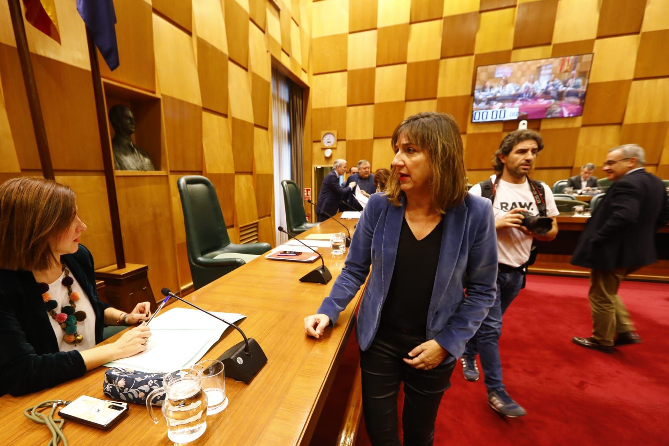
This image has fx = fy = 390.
farther item, the green lanyard located at (50, 445) vs the pom-pom necklace located at (65, 312) ... the pom-pom necklace
farther item, the desk microphone located at (238, 354) vs the point at (175, 400) ... the desk microphone located at (238, 354)
farther item, the smartphone on desk located at (94, 411) vs the point at (432, 326) ... the point at (432, 326)
farther item, the point at (425, 217) vs the point at (130, 399) ... the point at (425, 217)
dist the green lanyard located at (50, 445) to the smartphone on desk located at (94, 411) ... 9.2 centimetres
measured distance the pom-pom necklace located at (65, 312) to the desk microphone located at (238, 354) ... 51.0 centimetres
